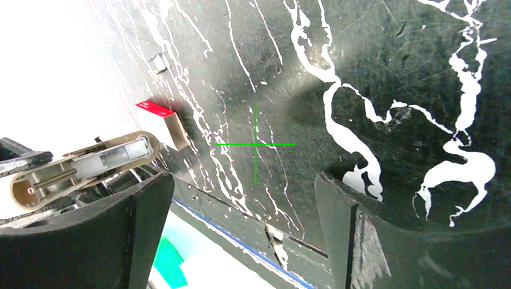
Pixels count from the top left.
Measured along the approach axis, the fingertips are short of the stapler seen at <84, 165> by 25 millimeters.
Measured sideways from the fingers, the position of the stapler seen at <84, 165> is 111 millimeters left.
